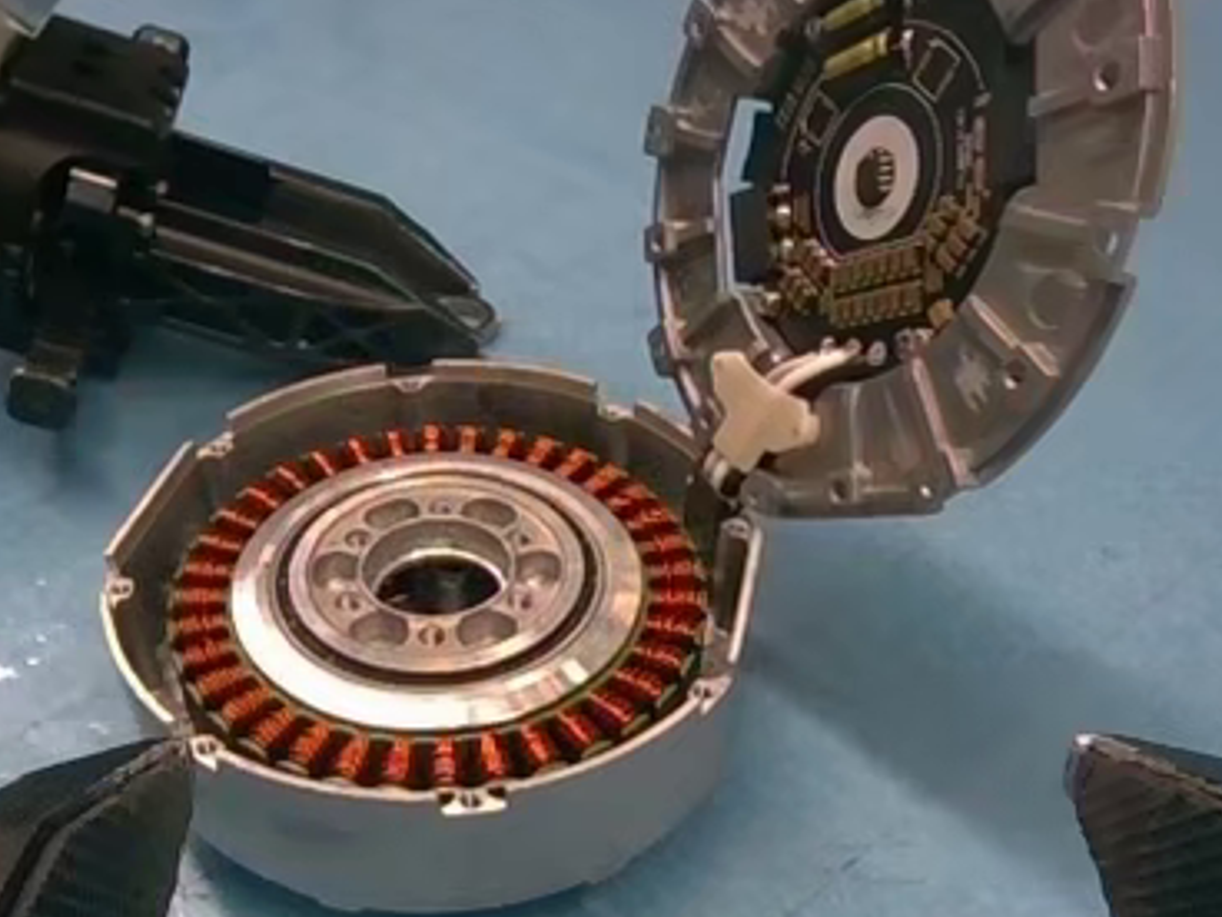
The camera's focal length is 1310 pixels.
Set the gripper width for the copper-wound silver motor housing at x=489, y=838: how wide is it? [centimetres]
8.9 centimetres

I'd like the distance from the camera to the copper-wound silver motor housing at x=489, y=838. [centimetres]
16.6 centimetres

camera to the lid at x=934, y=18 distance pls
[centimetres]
16.5 centimetres

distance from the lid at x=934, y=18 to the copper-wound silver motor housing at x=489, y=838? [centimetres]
11.9 centimetres

